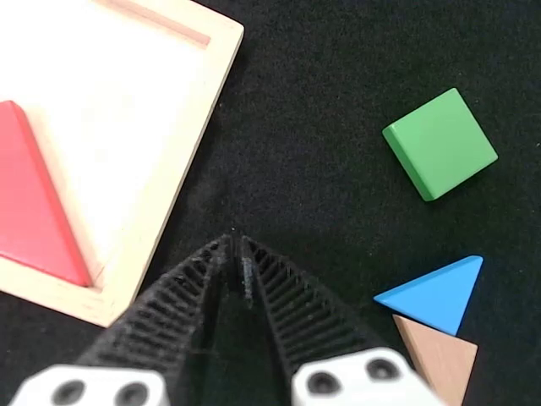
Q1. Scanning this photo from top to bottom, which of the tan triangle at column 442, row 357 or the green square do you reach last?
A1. The tan triangle.

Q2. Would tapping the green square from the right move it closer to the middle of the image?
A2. Yes.

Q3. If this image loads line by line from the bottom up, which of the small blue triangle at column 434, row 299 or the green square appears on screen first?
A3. The small blue triangle.

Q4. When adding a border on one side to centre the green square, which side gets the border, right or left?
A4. Right.

